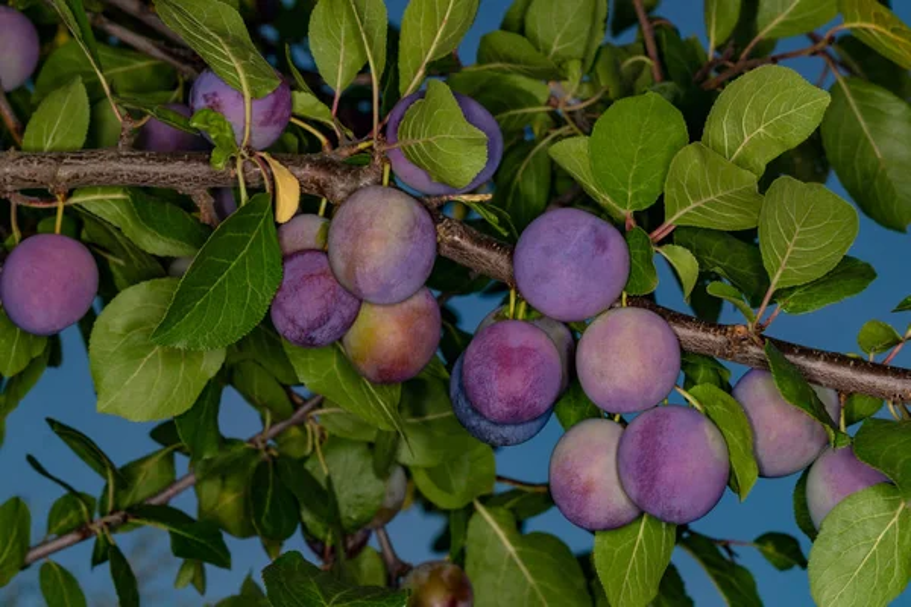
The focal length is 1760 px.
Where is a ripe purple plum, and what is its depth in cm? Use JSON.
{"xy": [381, 245], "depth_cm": 62.2}
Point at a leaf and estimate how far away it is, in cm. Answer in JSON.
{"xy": [226, 283], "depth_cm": 62.4}
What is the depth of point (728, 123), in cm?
65.2
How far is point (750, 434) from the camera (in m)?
0.654
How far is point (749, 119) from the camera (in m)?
0.648
